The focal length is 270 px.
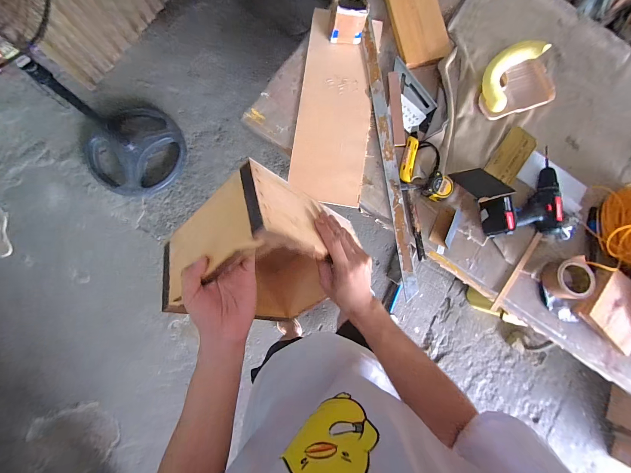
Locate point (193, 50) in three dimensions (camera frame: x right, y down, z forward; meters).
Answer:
(-0.724, -1.099, 1.590)

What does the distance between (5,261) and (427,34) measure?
199.0 cm

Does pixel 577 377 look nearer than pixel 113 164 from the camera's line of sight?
No

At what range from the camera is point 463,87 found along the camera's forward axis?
764 millimetres

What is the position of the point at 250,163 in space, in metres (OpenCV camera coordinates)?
(-0.084, -0.094, 0.345)

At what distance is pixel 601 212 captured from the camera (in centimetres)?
74.9

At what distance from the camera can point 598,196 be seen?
741 mm

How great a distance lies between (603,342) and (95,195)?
2.03 m

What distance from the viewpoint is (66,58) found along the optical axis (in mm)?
1315

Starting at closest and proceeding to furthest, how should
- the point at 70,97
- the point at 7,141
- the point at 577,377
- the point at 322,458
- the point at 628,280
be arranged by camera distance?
the point at 322,458
the point at 628,280
the point at 70,97
the point at 7,141
the point at 577,377

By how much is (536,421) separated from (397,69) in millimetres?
1927

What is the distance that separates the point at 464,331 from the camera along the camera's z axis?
1.50 metres

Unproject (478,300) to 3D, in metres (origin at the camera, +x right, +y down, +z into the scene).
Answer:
(0.900, 0.355, 1.485)

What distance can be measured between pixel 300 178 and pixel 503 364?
62.80 inches

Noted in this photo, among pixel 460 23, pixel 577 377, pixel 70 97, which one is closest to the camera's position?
pixel 460 23

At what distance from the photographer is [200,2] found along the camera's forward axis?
5.321 ft

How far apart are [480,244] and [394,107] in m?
0.44

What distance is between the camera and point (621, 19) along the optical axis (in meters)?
1.22

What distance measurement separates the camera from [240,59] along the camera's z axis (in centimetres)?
162.1

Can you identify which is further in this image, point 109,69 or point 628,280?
point 109,69

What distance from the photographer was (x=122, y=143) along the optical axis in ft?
4.40

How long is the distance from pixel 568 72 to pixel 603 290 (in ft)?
2.14

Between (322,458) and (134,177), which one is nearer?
(322,458)
